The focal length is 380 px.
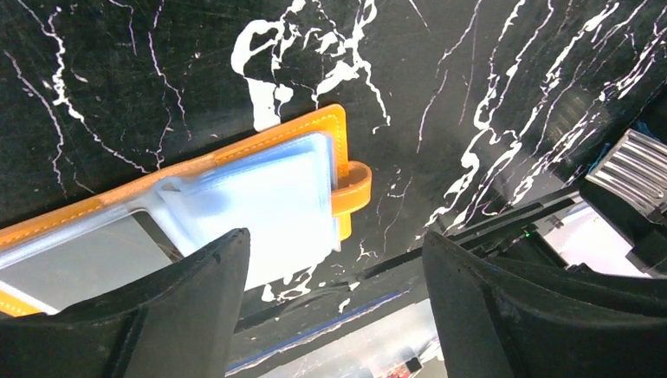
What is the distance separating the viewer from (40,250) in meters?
0.134

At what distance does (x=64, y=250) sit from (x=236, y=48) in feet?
0.321

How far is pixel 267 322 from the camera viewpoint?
0.305 meters

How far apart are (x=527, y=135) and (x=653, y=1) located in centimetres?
10.3

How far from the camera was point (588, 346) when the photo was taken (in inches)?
1.98

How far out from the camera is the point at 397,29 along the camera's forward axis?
148 mm

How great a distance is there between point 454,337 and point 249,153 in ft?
0.326

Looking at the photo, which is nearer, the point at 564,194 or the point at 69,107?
the point at 69,107

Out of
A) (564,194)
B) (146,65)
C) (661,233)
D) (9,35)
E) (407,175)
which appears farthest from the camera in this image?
(564,194)

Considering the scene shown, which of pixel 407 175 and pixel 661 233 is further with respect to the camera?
pixel 661 233

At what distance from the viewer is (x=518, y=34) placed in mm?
185

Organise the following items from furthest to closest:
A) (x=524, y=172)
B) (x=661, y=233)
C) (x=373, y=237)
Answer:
(x=661, y=233) > (x=524, y=172) > (x=373, y=237)

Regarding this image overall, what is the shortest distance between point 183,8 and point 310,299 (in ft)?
0.829

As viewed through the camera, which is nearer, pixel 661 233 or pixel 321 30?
pixel 321 30

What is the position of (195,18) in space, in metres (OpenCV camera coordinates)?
(-0.041, -0.050, 0.111)

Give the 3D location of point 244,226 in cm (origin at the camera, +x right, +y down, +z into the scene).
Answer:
(-4.0, 1.7, 17.0)

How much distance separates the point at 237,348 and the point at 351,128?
0.232 m

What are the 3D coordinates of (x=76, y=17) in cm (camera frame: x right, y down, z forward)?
(-6.6, -4.4, 9.7)

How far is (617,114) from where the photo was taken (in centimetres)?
32.7

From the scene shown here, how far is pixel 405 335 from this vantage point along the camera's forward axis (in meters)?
0.584

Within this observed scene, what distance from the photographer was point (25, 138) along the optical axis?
4.44 inches

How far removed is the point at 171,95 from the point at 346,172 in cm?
8.8

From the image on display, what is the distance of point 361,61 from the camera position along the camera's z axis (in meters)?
0.151
